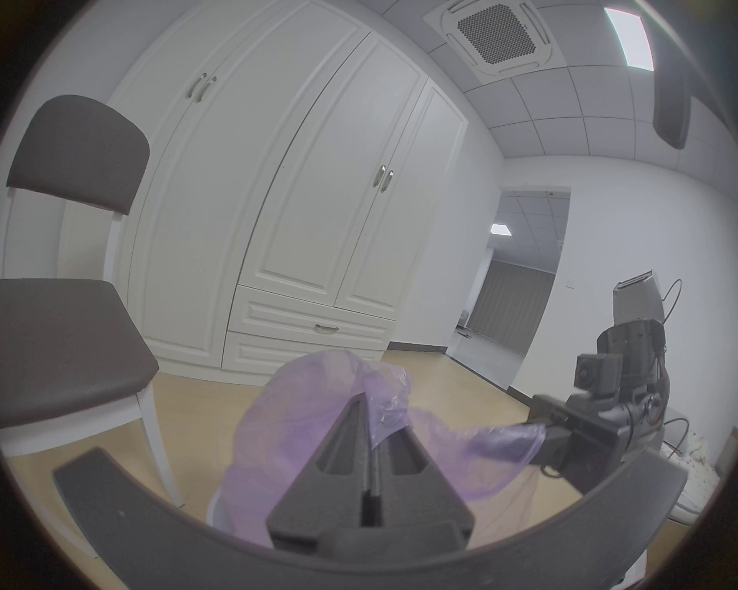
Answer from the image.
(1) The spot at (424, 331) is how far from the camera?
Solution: Around 2159 millimeters
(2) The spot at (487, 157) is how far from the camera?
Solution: Around 1922 millimeters
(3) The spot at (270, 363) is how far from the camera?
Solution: Around 780 millimeters
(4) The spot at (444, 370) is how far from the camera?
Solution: Around 1899 millimeters
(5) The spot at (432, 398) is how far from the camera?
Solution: Around 1256 millimeters
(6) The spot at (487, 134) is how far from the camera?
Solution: Around 1827 millimeters
